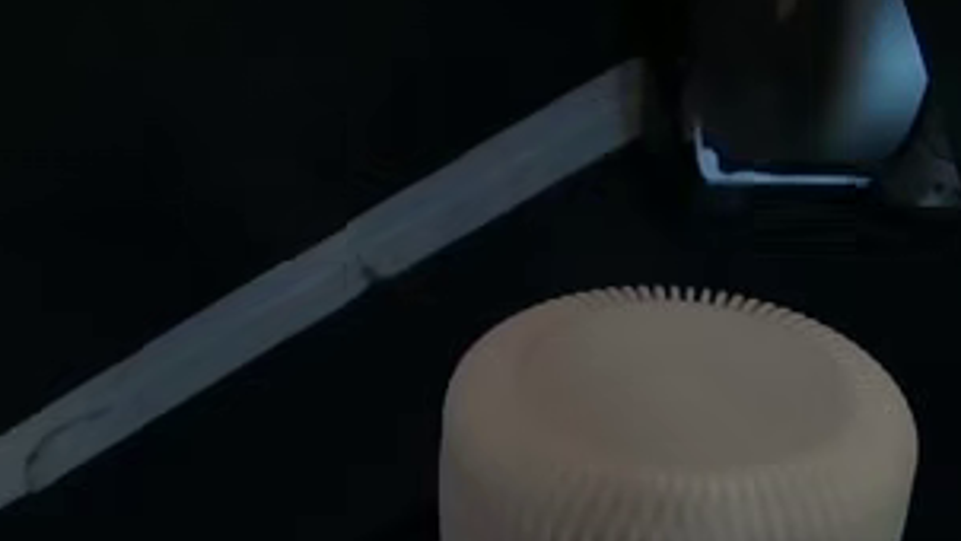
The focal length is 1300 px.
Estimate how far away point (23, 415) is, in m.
0.518
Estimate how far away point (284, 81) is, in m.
0.492
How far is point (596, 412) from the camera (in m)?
0.072
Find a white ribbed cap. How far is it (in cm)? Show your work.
Pixel: (682, 498)
Edges: (439, 482), (902, 526)
Size in the image = sqrt((902 - 439)^2 + (526 - 482)^2) = 465 px
Actual size: about 2.6 cm
Depth = focal length * actual size / size in the image = 1300 * 2.6 / 465 = 7.3 cm
